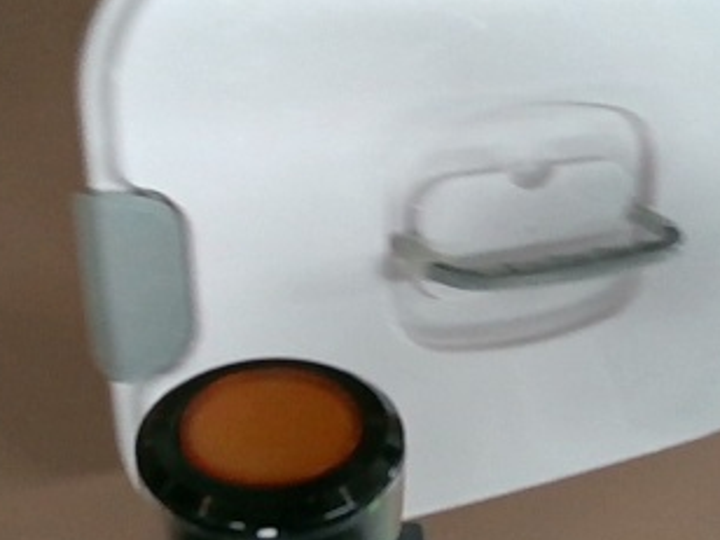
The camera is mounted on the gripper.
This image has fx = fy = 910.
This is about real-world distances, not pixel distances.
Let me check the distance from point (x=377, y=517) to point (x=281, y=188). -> About 209 mm.
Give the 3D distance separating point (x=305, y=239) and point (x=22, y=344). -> About 198 mm.
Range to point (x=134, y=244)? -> About 295 mm.
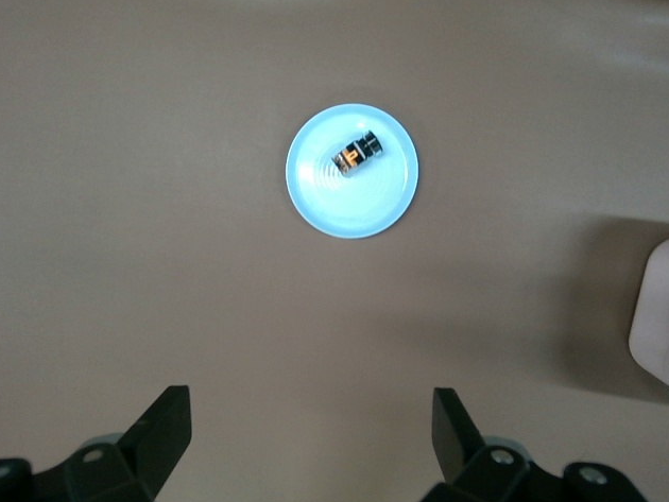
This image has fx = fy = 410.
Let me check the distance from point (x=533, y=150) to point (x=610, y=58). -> About 155 mm.
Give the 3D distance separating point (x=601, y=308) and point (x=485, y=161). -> About 271 mm.
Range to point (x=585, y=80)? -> About 560 mm.
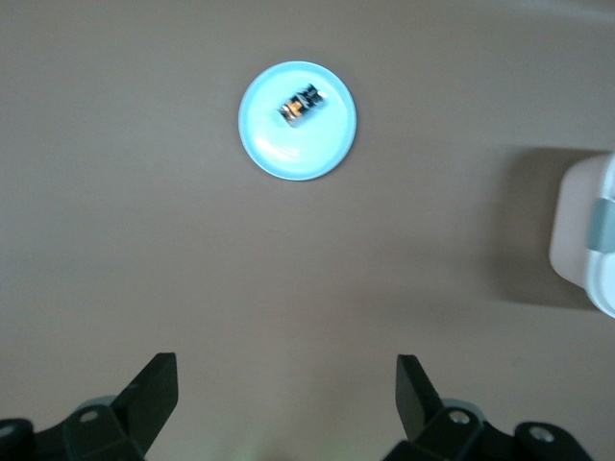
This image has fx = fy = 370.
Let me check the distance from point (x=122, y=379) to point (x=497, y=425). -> About 687 mm.
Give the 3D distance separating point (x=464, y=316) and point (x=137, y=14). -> About 743 mm.
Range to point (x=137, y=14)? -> About 608 mm.
